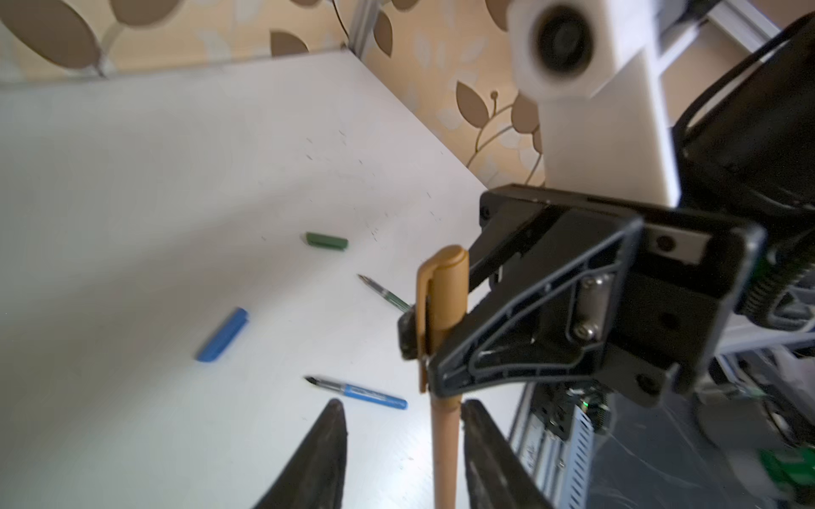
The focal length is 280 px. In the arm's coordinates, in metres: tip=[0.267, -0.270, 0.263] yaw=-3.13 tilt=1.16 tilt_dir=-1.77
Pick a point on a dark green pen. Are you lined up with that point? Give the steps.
Dark green pen: pixel (369, 281)
Where the gripper would land if lowered straight down: (293, 461)
Offset right in the image: about 0.057 m
Offset up in the image: about 0.195 m
Image right, in the arm's axes = (cos(yaw), sin(yaw)) = (cos(-3.13), sin(-3.13)) = (-1.000, -0.012)
Image up, in the arm's axes = (-sin(yaw), cos(yaw)) = (0.012, -1.000)
Move = offset right * image right + offset up * image up = 0.057 * (-1.000, -0.012) + 0.195 * (0.012, -1.000) = (-0.055, -0.196) m
Goal = tip + move = (0.267, -0.270) + (-0.055, -0.196) = (0.212, -0.466) m
Distance to move = sqrt((-0.055)^2 + (-0.196)^2) = 0.204 m
Lined up (within 0.02 m)? 0.204 >= 0.02, so no
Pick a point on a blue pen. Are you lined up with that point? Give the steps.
Blue pen: pixel (352, 391)
Where the gripper would land if lowered straight down: (293, 461)
Offset right in the image: about 0.049 m
Offset up in the image: about 0.060 m
Image right, in the arm's axes = (cos(yaw), sin(yaw)) = (cos(-3.13), sin(-3.13)) = (-1.000, -0.012)
Image up, in the arm's axes = (-sin(yaw), cos(yaw)) = (0.012, -1.000)
Move = offset right * image right + offset up * image up = 0.049 * (-1.000, -0.012) + 0.060 * (0.012, -1.000) = (-0.048, -0.061) m
Goal = tip + move = (0.267, -0.270) + (-0.048, -0.061) = (0.219, -0.331) m
Distance to move = sqrt((-0.048)^2 + (-0.061)^2) = 0.078 m
Lined up (within 0.02 m)? 0.078 >= 0.02, so no
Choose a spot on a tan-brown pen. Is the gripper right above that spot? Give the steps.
Tan-brown pen: pixel (442, 278)
Where the gripper would land if lowered straight down: (293, 461)
Offset right in the image: about -0.003 m
Offset up in the image: about 0.031 m
Image right, in the arm's axes = (cos(yaw), sin(yaw)) = (cos(-3.13), sin(-3.13)) = (-1.000, -0.012)
Image up, in the arm's axes = (-sin(yaw), cos(yaw)) = (0.012, -1.000)
Move = offset right * image right + offset up * image up = -0.003 * (-1.000, -0.012) + 0.031 * (0.012, -1.000) = (0.003, -0.031) m
Goal = tip + move = (0.267, -0.270) + (0.003, -0.031) = (0.270, -0.301) m
Distance to move = sqrt(0.003^2 + (-0.031)^2) = 0.031 m
Lined up (within 0.02 m)? 0.031 >= 0.02, so no
